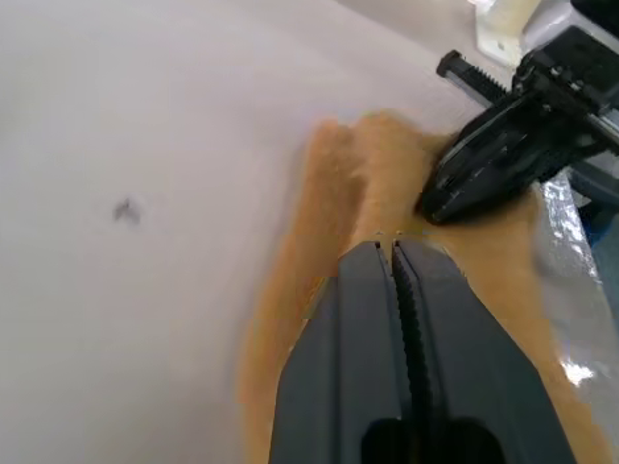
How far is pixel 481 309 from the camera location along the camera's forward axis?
0.239 feet

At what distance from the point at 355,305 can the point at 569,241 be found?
19.9cm

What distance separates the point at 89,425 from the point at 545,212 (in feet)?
0.708

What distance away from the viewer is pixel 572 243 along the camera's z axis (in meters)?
0.236

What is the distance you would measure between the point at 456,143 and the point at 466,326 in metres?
0.151

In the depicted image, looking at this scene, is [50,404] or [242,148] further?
[242,148]

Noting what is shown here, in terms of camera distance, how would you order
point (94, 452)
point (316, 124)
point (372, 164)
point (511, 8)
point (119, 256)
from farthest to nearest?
1. point (511, 8)
2. point (316, 124)
3. point (372, 164)
4. point (119, 256)
5. point (94, 452)

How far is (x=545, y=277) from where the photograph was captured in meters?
0.207

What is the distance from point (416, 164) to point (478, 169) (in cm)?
2.4

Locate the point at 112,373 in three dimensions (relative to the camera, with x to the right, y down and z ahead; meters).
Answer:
(-0.043, 0.031, 0.118)

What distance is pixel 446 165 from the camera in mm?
199

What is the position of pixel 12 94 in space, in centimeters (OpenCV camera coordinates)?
(-9.7, -4.5, 17.2)

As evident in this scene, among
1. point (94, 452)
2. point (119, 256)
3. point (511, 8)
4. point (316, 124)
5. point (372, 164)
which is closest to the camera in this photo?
point (94, 452)

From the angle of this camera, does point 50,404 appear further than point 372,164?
No

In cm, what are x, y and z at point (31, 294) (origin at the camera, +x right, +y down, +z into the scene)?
(-6.5, 1.5, 12.5)

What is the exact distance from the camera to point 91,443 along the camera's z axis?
106 mm

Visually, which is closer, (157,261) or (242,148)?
(157,261)

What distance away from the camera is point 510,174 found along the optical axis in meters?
0.194

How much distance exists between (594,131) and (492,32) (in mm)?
292

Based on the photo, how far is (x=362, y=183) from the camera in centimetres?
18.0

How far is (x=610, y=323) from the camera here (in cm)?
20.0

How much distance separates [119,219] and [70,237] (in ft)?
0.048

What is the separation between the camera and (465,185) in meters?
0.192
